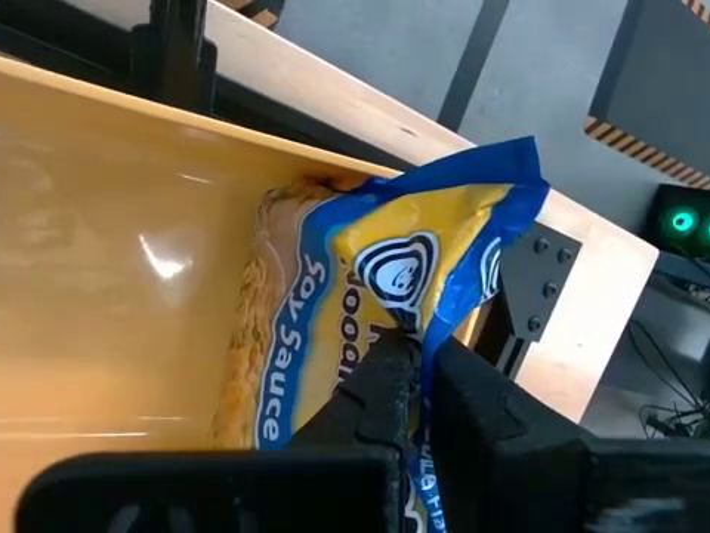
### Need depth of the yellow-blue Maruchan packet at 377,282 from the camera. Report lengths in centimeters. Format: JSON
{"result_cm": 10.0}

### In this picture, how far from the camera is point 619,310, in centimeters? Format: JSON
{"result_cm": 33.7}

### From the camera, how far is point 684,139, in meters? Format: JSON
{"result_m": 1.644}

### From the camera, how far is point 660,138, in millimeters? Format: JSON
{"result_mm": 1584}

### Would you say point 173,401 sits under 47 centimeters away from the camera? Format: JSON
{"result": true}

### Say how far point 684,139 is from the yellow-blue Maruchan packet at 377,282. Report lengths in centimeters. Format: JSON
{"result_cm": 198.3}

